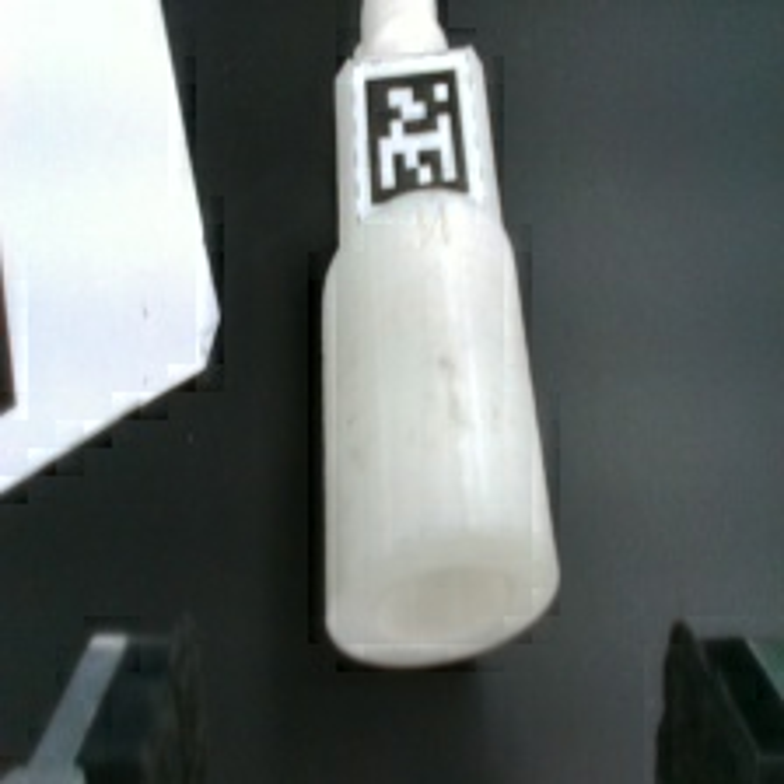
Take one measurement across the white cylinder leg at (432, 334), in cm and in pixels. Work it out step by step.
Actual size ≈ 3.7 cm
Endpoints: (323, 334), (523, 334)
Size in pixels = 523 - 323 = 200 px
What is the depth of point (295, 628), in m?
0.12
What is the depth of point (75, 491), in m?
0.13
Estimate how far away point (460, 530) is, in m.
0.08
